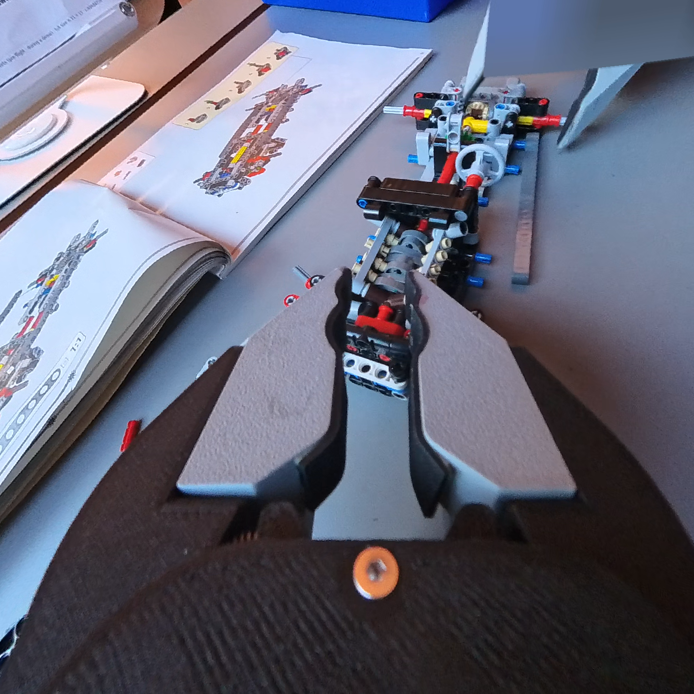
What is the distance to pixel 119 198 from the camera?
0.916ft

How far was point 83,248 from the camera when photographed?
0.857 ft

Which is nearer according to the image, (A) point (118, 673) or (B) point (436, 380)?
(A) point (118, 673)

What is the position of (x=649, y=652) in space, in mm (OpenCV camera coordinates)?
(35, 35, 44)

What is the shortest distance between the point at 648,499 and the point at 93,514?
8.9 centimetres

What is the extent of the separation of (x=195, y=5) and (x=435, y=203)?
615mm

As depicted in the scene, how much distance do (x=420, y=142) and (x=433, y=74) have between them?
0.120 metres

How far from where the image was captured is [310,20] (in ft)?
1.320

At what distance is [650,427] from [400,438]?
0.330 feet

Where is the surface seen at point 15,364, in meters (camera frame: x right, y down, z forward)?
(-0.186, 0.008, 0.237)

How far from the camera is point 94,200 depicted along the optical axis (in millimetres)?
293

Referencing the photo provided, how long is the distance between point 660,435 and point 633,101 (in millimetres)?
222

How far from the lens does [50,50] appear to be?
1.028ft

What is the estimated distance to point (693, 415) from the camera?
14.0 cm

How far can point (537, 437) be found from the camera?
7.1 centimetres

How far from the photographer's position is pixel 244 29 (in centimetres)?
43.6

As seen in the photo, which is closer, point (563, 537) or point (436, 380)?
point (563, 537)

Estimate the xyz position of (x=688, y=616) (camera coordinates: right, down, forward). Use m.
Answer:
(0.045, 0.035, 0.049)

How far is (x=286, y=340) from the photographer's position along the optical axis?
0.323ft

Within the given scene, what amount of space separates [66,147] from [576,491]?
0.508 meters
